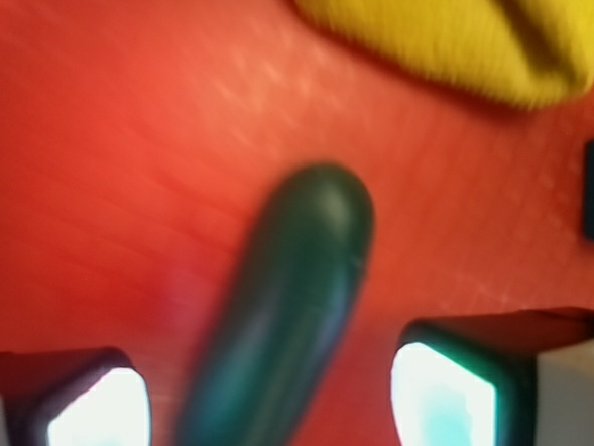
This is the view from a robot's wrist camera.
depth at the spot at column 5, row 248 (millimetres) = 67
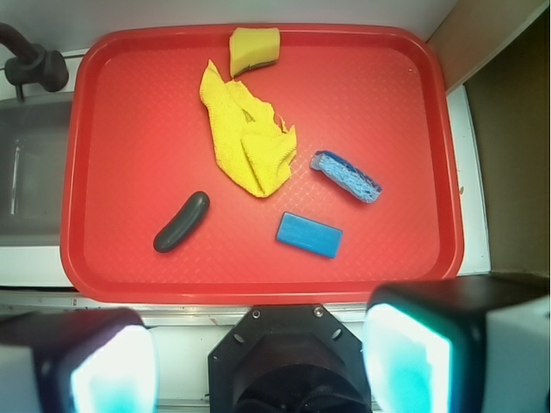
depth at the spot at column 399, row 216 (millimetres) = 296
